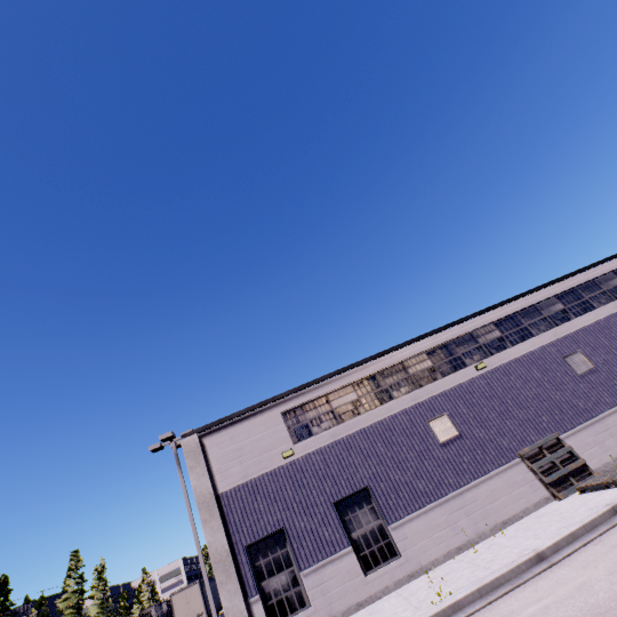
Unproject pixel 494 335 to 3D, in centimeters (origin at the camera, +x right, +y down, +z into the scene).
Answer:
(887, 138, 1786)

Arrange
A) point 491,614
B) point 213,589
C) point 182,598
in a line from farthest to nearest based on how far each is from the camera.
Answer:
point 213,589
point 182,598
point 491,614

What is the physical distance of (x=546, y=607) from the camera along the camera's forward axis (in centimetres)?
680

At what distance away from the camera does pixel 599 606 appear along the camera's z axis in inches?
236

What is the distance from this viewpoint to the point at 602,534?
29.6 feet

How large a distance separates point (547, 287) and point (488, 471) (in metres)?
10.4

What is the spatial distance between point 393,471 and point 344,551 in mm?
3371

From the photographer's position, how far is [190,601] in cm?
2981

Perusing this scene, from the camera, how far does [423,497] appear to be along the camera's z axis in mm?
13781

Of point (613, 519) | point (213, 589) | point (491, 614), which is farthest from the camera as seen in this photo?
point (213, 589)

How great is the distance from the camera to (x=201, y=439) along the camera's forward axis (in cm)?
1483

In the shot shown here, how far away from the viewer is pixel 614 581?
6573 mm

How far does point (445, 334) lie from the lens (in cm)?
1770

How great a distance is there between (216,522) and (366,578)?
5.56 metres

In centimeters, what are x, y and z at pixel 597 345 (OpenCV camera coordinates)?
(1338, 181, 1746)

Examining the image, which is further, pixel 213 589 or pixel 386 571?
pixel 213 589

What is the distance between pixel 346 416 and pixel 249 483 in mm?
4773

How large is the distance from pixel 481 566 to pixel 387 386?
7.29m

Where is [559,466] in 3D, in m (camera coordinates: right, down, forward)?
(9.49, 6.08, 14.07)

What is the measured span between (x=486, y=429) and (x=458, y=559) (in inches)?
201

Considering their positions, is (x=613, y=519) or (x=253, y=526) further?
(x=253, y=526)

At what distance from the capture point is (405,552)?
12804 millimetres

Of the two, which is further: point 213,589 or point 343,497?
point 213,589
